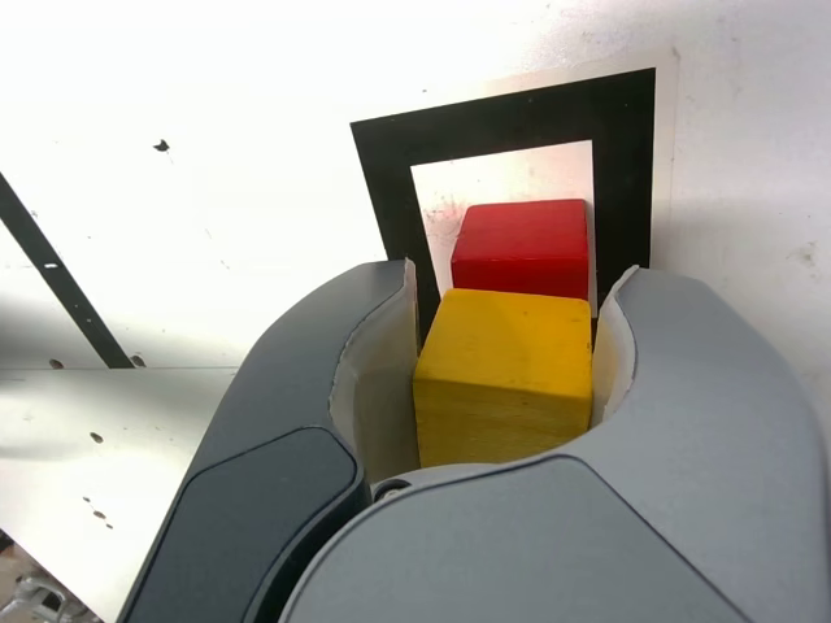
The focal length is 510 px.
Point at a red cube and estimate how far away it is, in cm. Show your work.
Position in the image: (521, 245)
Opposite edges: (453, 249), (590, 249)
Size in the image = 590 - 453 = 137 px
True size ≈ 4.0 cm
Depth = focal length * true size / size in the image = 510 * 4.0 / 137 = 14.9 cm
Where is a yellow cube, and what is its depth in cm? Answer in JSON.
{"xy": [504, 377], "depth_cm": 10.8}
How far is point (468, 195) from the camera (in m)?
0.18
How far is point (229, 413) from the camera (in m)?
0.08
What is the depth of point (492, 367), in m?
0.11
